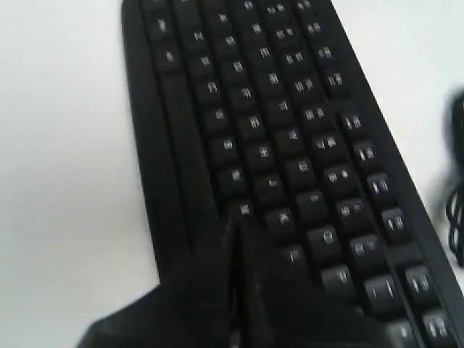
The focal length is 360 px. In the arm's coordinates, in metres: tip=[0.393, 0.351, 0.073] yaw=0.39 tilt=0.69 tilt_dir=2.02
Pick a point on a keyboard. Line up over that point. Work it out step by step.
Keyboard: at (259, 123)
Spot straight below the gripper: (237, 268)
Error right in the image ≈ 0.013 m
Error up in the image ≈ 0.081 m
Image right, in the arm's axes = (cos(yaw), sin(yaw)) = (cos(0.39), sin(0.39)) = (0.925, 0.380)
Image up, in the arm's axes = (-sin(yaw), cos(yaw)) = (-0.380, 0.925)
Move = error right * image right + error up * image up = 0.013 * (0.925, 0.380) + 0.081 * (-0.380, 0.925) = (-0.019, 0.080) m
Goal = tip + move = (0.393, 0.351) + (-0.019, 0.080) = (0.374, 0.431) m
Distance to move = sqrt((-0.019)^2 + 0.080^2) = 0.082 m
Lined up before the move (within 0.02 m)? 0.082 >= 0.02, so no
